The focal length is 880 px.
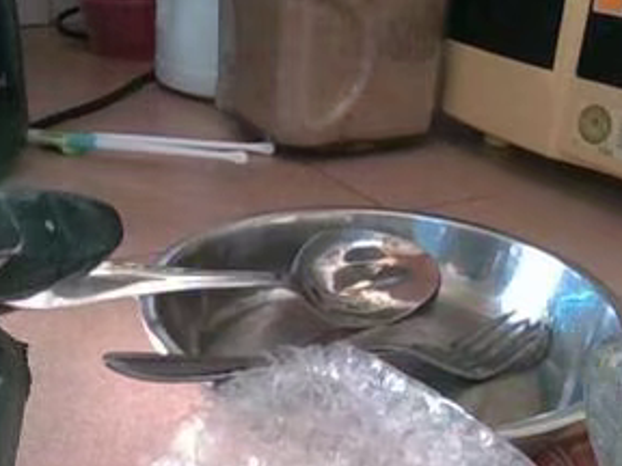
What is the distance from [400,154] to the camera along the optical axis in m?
0.529

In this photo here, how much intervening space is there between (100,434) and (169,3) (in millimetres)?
424

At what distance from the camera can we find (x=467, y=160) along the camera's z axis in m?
0.524

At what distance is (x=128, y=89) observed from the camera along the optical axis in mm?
625

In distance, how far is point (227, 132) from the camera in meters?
0.559

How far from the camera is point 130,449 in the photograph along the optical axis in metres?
0.251

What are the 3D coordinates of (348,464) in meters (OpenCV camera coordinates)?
(0.008, 0.050, 0.185)

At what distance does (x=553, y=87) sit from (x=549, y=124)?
19 mm

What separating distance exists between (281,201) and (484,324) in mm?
165

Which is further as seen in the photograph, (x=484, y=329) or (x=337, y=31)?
(x=337, y=31)

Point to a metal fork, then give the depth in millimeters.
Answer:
[443, 357], 308 millimeters

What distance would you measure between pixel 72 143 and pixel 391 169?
18.5 cm

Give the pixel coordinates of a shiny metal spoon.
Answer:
[325, 272]

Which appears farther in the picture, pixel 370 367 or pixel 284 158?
pixel 284 158

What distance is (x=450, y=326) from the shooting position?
320 mm

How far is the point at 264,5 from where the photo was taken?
0.493 metres

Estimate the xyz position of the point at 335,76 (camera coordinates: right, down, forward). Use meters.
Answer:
(0.012, -0.086, 0.492)

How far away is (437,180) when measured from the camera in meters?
0.491

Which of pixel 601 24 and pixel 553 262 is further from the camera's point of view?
pixel 601 24
